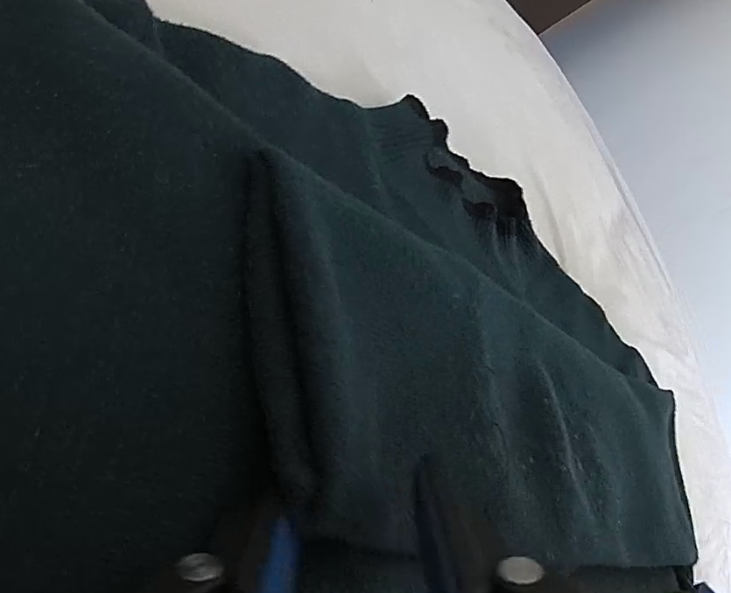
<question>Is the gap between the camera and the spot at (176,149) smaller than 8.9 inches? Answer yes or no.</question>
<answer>Yes.</answer>
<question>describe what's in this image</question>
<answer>A dark green knit garment with a ribbed, ruffled edge lies partly folded on an off-white surface, with blurry gripper fingers at the bottom of the frame.</answer>
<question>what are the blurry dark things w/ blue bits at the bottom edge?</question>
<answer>They look like the gripper's own fingers.</answer>
